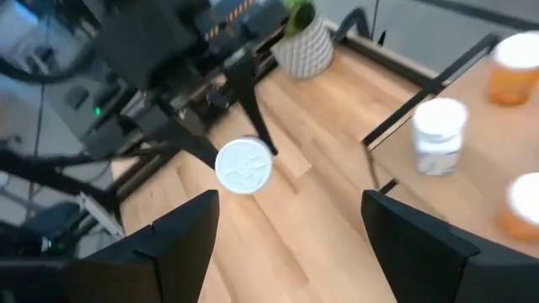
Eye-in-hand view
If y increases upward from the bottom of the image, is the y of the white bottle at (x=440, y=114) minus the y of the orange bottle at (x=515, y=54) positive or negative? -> negative
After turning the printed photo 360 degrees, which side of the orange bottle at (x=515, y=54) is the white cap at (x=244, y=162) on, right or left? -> left
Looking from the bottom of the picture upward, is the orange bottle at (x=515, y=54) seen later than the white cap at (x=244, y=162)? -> yes
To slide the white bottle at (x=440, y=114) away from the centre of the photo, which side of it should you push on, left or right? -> left
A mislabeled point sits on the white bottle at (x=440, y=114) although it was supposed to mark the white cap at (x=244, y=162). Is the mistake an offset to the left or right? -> right
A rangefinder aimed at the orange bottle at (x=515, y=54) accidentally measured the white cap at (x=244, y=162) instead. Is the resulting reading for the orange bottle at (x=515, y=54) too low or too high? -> too low
